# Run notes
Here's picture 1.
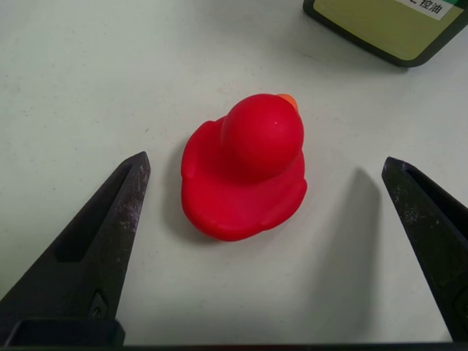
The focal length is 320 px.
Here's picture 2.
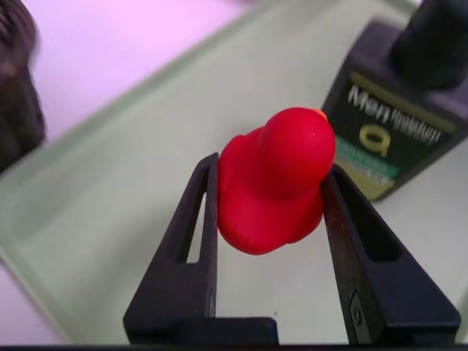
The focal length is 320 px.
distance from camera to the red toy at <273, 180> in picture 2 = 3.8 inches.
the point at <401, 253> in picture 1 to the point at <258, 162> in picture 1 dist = 2.9 inches.
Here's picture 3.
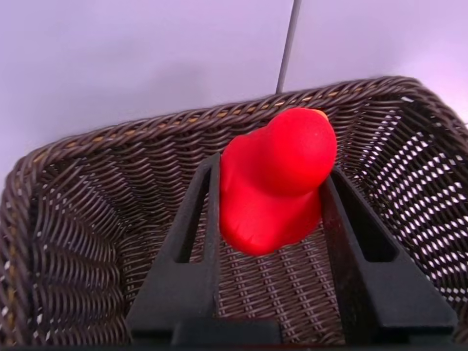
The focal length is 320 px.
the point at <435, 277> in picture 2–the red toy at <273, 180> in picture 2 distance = 6.2 inches.
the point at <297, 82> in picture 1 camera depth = 5.5 inches.
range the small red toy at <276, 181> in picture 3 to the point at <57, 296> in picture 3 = 5.9 inches.
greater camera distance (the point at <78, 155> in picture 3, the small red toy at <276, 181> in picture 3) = The point at <78, 155> in picture 3.
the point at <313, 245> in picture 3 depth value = 10.5 inches.
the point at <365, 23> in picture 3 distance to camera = 7.8 inches.
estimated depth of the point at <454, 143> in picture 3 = 8.4 inches.
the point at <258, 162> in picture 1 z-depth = 3.7 inches.
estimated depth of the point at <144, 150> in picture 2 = 8.7 inches.
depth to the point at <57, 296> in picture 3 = 6.8 inches.
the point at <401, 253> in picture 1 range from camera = 4.8 inches.
